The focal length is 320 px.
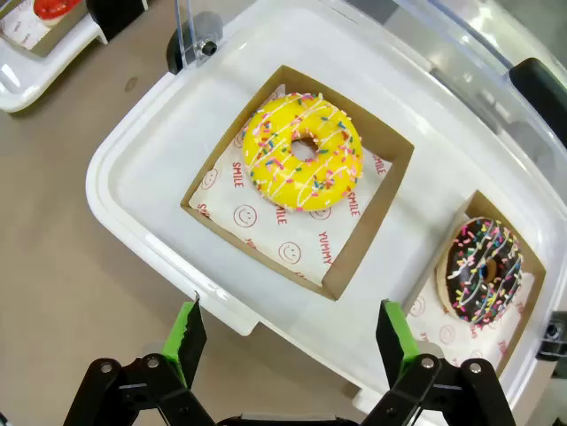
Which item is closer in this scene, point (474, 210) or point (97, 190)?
point (97, 190)

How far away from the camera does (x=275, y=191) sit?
223mm

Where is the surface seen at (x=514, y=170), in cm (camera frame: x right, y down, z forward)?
(25.7, -5.5, 28.9)

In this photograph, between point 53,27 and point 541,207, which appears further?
point 541,207

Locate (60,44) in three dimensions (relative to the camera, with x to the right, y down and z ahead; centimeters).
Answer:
(-24.1, -18.9, 24.7)

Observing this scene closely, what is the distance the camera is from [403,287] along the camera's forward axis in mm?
253

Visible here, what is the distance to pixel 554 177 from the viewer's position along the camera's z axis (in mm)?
278

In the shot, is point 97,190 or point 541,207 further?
point 541,207

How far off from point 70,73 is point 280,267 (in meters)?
0.285

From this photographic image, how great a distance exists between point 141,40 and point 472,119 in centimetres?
35.2

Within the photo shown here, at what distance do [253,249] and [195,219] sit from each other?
1.94 inches

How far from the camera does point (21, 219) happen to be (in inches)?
8.83

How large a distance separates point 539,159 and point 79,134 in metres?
0.484

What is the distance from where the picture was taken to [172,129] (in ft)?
0.812

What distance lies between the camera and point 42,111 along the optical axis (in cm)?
24.1

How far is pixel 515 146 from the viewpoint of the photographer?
0.928 feet

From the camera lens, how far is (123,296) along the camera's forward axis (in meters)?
0.229
